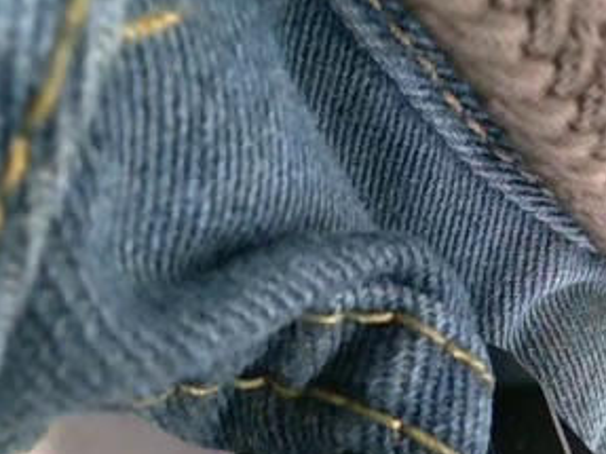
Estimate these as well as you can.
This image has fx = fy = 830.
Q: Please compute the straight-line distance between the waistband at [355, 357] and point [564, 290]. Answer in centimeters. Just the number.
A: 4.1
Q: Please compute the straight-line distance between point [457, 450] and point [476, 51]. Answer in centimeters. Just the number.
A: 3.2
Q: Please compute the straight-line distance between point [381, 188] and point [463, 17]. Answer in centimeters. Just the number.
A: 2.5
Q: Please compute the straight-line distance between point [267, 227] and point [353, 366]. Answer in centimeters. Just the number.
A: 1.3
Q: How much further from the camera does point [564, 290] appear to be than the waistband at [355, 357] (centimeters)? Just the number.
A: 3.2
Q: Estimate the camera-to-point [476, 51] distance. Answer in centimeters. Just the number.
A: 6.7
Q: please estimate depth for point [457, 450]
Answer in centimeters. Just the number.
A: 6.2
